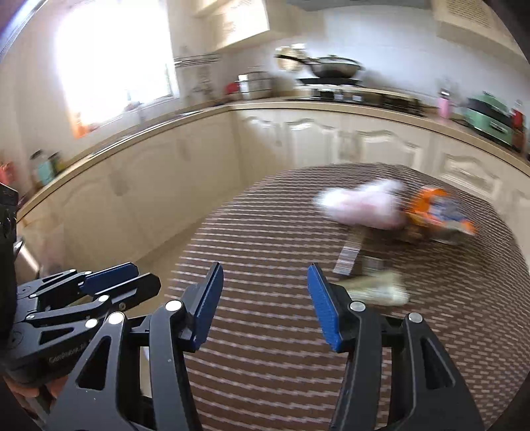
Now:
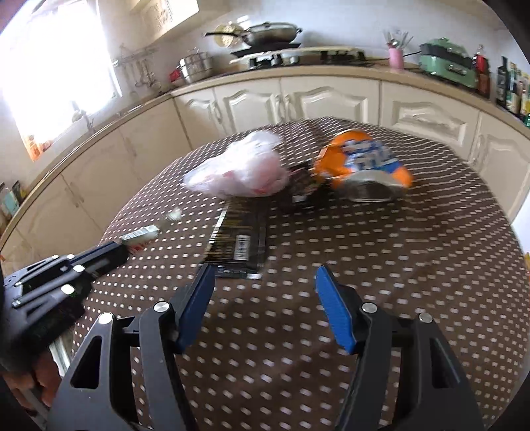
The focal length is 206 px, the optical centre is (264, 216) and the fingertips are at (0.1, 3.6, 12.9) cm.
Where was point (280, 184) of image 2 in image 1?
[401, 223]
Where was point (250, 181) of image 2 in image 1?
[386, 216]
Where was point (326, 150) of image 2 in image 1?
[419, 200]
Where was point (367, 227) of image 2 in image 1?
[442, 263]
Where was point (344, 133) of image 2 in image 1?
[431, 188]
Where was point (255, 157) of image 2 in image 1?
[388, 198]
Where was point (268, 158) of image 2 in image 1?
[394, 200]
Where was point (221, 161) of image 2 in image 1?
[355, 194]
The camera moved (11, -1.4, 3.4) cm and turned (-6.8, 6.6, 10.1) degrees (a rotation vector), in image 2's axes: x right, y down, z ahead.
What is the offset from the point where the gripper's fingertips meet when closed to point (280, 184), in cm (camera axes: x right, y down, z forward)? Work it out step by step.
Same point in image 1: (401, 223)
Lens distortion: too large to triangulate
Depth ≈ 18.3 cm
Right of the camera = (x − centre x) × depth / focal length = (280 − 264) × 18.3 / 206 = 1.4 cm
Down from the camera = (y − centre y) × depth / focal length = (184 − 216) × 18.3 / 206 = -2.8 cm
Offset = (right, down, depth) − fingertips = (1.4, -2.8, 18.3) − (0.1, 3.6, 12.9) = (1.3, -6.4, 5.4) cm
Between the fingers? no
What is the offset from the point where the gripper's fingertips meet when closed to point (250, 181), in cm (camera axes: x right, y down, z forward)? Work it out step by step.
Same point in image 1: (386, 216)
Lens distortion: too large to triangulate
Depth ≈ 16.8 cm
Right of the camera ≈ -1.1 cm
Down from the camera ≈ -3.0 cm
Offset = (right, down, depth) − fingertips = (-1.1, -3.0, 16.8) − (0.1, 3.6, 12.9) = (-1.2, -6.6, 3.9) cm
Between the fingers? no
